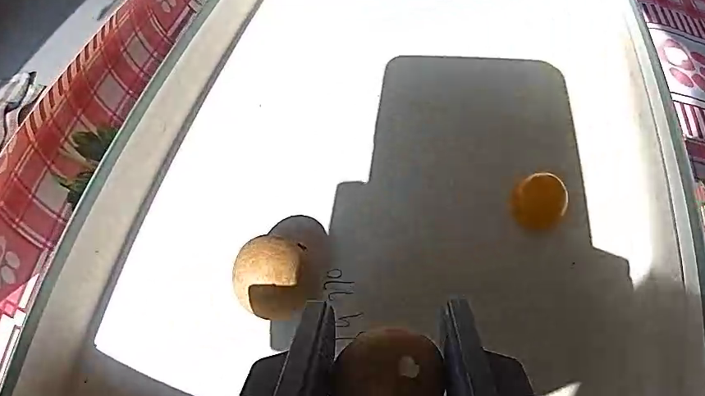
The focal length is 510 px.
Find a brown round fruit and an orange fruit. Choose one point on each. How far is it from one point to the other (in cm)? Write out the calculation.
Brown round fruit: at (389, 378), depth ≈ 10.2 cm
Orange fruit: at (539, 200), depth ≈ 17.5 cm
Offset in the image plane ≈ 6.4 cm
Depth offset = 17.5 - 10.2 = 7.3 cm
Distance = √(offset in the image plane² + depth offset²) = √(6.4² + 7.3²) = 9.7 cm
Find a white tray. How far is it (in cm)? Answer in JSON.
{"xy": [371, 78], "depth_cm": 22.9}
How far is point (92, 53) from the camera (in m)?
0.172
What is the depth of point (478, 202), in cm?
19.1
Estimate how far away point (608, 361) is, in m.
0.154
